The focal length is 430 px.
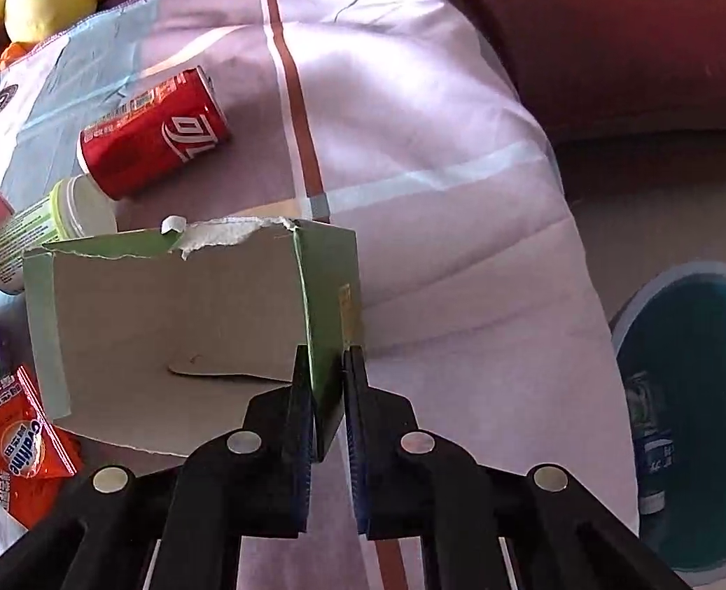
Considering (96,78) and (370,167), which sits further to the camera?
(96,78)

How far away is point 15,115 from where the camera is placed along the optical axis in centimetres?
34.4

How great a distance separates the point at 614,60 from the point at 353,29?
13.75 inches

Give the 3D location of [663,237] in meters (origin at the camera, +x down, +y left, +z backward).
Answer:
(-0.098, -0.614, -0.715)

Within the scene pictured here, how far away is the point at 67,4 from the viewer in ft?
1.545

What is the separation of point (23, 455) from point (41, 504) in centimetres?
3.0

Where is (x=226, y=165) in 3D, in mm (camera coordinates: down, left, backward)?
(-82, 86, -255)

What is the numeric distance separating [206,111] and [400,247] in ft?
0.458

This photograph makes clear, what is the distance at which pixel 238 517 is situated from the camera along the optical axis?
0.065 metres

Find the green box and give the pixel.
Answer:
[209, 320]

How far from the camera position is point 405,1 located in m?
0.278

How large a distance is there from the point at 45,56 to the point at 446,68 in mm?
536

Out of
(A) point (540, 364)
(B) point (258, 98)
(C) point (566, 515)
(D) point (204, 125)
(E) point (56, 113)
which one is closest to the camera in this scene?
(C) point (566, 515)

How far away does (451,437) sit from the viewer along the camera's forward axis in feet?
0.575

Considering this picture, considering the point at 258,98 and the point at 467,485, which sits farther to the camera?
the point at 258,98

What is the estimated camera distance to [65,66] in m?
0.366

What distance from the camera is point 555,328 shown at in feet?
0.602

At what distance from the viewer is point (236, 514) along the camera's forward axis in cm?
6.5
